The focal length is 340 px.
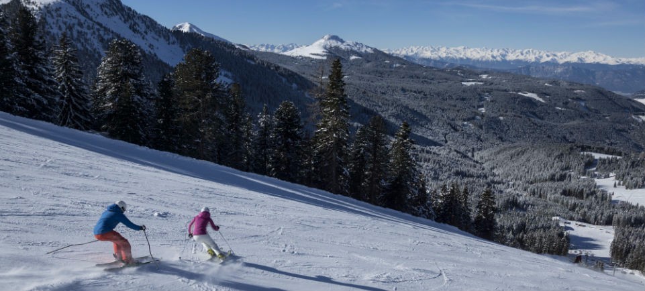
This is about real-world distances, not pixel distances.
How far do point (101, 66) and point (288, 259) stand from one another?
99.7 feet

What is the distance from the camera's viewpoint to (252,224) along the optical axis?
11555 mm

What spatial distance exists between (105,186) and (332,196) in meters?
14.4

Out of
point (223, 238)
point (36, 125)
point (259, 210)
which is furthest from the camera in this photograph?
point (36, 125)

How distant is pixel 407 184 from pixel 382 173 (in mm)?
3097

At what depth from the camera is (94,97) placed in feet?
119

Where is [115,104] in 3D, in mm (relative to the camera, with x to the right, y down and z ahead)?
(-17692, -3533, 28906)

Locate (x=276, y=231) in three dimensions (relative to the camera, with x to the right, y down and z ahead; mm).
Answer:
(-1512, 2857, 11188)

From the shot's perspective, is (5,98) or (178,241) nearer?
(178,241)

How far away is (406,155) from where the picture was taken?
34406 mm

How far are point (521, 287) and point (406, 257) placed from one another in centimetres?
333

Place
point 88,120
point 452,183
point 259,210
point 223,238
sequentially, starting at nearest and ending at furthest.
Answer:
point 223,238
point 259,210
point 88,120
point 452,183

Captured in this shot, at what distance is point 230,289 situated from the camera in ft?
22.5

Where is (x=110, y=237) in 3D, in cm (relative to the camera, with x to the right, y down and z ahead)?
(-458, 198, 730)

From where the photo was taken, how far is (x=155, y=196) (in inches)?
509

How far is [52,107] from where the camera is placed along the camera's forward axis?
30.8 metres

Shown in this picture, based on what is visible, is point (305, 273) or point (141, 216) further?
point (141, 216)

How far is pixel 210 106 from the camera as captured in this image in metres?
28.4

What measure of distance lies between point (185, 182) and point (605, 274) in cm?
1858

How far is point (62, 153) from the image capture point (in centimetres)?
1639

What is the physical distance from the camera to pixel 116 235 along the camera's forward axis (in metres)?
7.38

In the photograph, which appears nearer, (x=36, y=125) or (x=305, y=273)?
(x=305, y=273)

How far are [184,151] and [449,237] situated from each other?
27.1 meters
